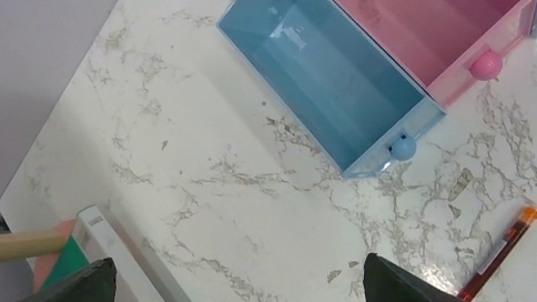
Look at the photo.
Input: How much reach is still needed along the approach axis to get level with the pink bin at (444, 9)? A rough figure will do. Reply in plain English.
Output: Along where the gripper points, the separation between its tips and the pink bin at (444, 9) is 24 centimeters.
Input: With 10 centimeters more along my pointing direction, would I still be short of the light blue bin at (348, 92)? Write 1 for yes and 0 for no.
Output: 1
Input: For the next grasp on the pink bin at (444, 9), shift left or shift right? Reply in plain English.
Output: Compared with the jaws, the pink bin at (444, 9) is off to the right.
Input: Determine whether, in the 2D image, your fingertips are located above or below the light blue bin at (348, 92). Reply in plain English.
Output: The fingertips appear below the light blue bin at (348, 92) in the 2D image.
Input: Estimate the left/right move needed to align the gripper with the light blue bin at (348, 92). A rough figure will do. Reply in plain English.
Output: The horizontal offset in the image from the tool tip to the light blue bin at (348, 92) is 9 centimeters right.
